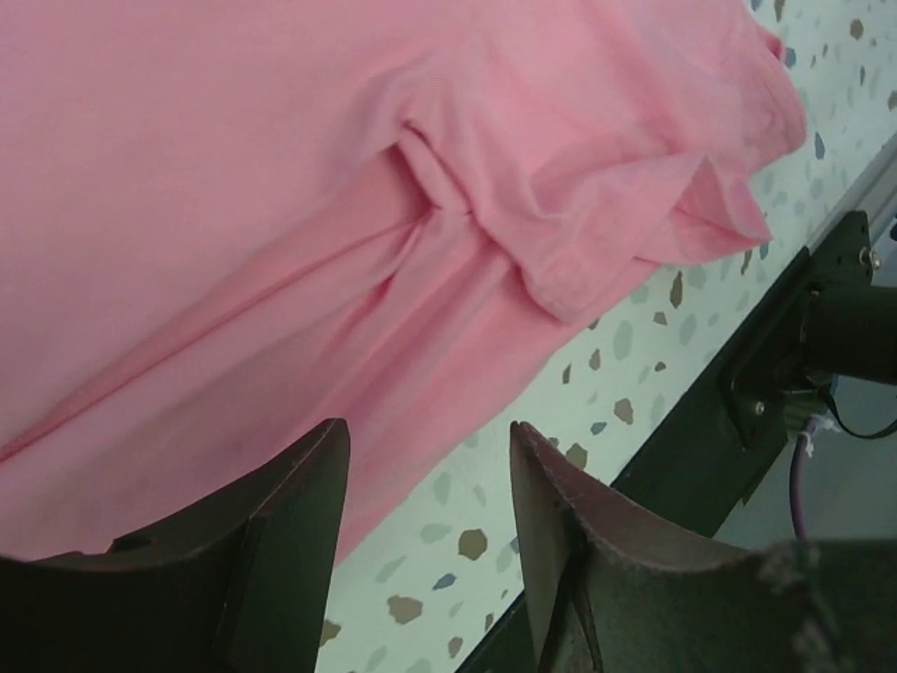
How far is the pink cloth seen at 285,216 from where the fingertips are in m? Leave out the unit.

0.080

